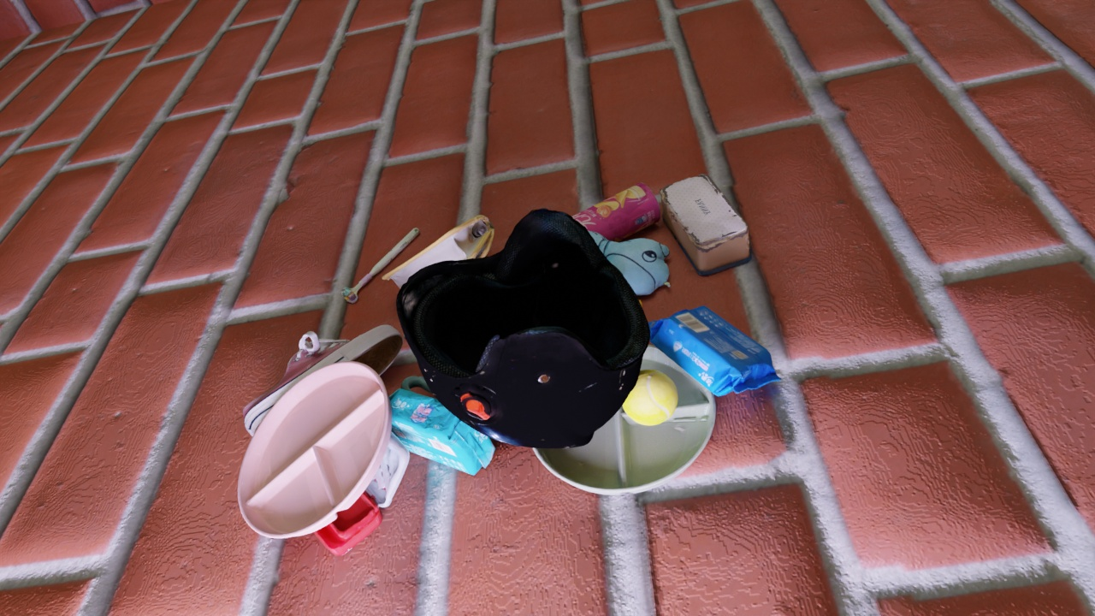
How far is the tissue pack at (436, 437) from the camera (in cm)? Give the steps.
Edge pixels: (391, 410), (494, 451)
Real size across the line of sight ≈ 13.7 cm
Apparent size = √((494 − 391)² + (451 − 410)²) = 111 px
Focal length ≈ 780 px
Depth = focal length × real size / apparent size = 780 × 13.7 / 111 = 96.3 cm
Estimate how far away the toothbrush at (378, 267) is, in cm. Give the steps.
Edge pixels: (344, 300), (420, 232)
Real size across the line of sight ≈ 16.8 cm
Apparent size = √((420 − 344)² + (300 − 232)²) = 102 px
Depth = focal length × real size / apparent size = 780 × 16.8 / 102 = 128.5 cm
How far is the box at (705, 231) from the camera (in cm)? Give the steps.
Edge pixels: (677, 181), (734, 266)
Real size across the line of sight ≈ 15.2 cm
Apparent size = √((734 − 677)² + (266 − 181)²) = 102 px
Depth = focal length × real size / apparent size = 780 × 15.2 / 102 = 116.2 cm
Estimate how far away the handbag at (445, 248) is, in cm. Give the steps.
Edge pixels: (383, 280), (490, 221)
Real size across the line of sight ≈ 18.9 cm
Apparent size = √((490 − 383)² + (280 − 221)²) = 122 px
Depth = focal length × real size / apparent size = 780 × 18.9 / 122 = 120.8 cm
